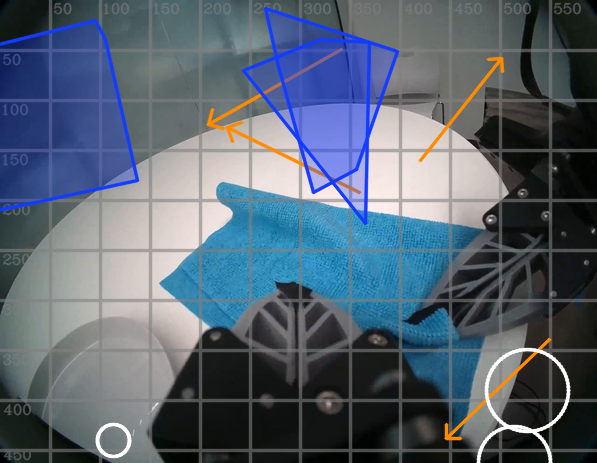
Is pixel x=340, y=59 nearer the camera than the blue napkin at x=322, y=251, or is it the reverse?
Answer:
The blue napkin at x=322, y=251 is nearer.
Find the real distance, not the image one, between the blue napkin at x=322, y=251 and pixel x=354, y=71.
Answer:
About 198.2 centimetres.
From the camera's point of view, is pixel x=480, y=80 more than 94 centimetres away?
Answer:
Yep.
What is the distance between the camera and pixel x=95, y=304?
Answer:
I'd say 19.8 centimetres.
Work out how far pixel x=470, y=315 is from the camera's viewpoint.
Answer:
Estimated at 9.1 centimetres.
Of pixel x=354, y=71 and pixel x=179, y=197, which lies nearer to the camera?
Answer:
Pixel x=179, y=197 is in front.
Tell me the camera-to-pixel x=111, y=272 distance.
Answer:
The camera is 23.4 centimetres from pixel x=111, y=272.
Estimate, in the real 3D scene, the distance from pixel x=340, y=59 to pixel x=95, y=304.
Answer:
I get 194.3 centimetres.
